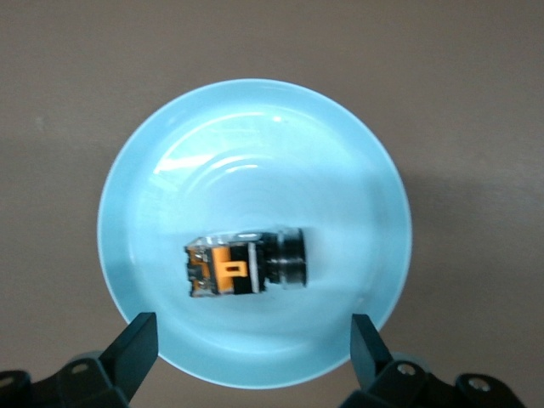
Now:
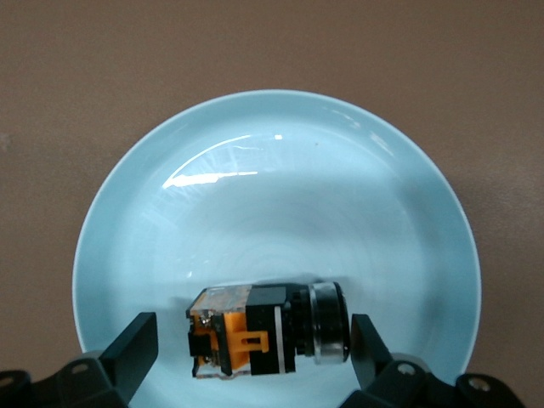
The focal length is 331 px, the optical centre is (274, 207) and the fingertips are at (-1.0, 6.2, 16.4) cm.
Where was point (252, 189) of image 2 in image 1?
[237, 160]
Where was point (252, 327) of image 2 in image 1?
[233, 258]
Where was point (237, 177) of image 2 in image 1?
[225, 149]
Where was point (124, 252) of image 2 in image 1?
[136, 208]
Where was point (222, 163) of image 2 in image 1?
[212, 138]
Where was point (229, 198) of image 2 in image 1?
[219, 167]
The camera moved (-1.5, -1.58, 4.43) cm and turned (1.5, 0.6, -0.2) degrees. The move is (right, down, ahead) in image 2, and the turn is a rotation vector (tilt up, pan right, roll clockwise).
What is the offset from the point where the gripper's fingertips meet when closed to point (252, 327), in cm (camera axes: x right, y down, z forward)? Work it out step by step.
Same point in image 1: (233, 258)
Lens distortion: small
Corrected for the turn = (233, 258) rotated by (-1.5, -0.6, 0.2) degrees = (229, 267)
Disparity in y = 267 − 327 = -60 px
Pixels from centre = 267 − 207 = 60 px
Depth = (focal length × move down − pixels from centre × move ahead) / disparity = (331 × (-1.58) − 60 × 4.43) / (-60) = (-522.98 − 265.8) / (-60) = -788.78 / (-60) = 13.1 cm
Right of the camera = (x − centre x) × depth / focal length = (252 − 274) × 13.1 / 331 = -0.9 cm
Down from the camera = (y − centre y) × depth / focal length = (327 − 207) × 13.1 / 331 = 4.7 cm
From the fingertips = (right, down, depth) − fingertips = (-0.9, 4.7, 13.1) − (-1.0, 6.2, 16.4) = (0.1, -1.5, -3.3) cm
Would closing now pinch that exact spot? maybe
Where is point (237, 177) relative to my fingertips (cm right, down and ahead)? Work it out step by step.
Same point in image 1: (225, 149)
Lens distortion: small
Corrected for the turn = (225, 149) rotated by (-1.5, -0.6, 0.2) degrees = (222, 158)
Disparity in y = 158 − 177 = -19 px
Pixels from centre = 158 − 207 = -49 px
Depth = (focal length × move down − pixels from centre × move ahead) / disparity = (331 × (-1.58) − (-49) × 4.43) / (-19) = (-522.98 − (-217.07)) / (-19) = -305.91 / (-19) = 16.1 cm
Right of the camera = (x − centre x) × depth / focal length = (237 − 274) × 16.1 / 331 = -1.8 cm
Down from the camera = (y − centre y) × depth / focal length = (177 − 207) × 16.1 / 331 = -1.5 cm
From the fingertips = (right, down, depth) − fingertips = (-1.8, -1.5, 16.1) − (-1.0, 6.2, 16.4) = (-0.8, -7.7, -0.3) cm
Would closing now pinch that exact spot? no
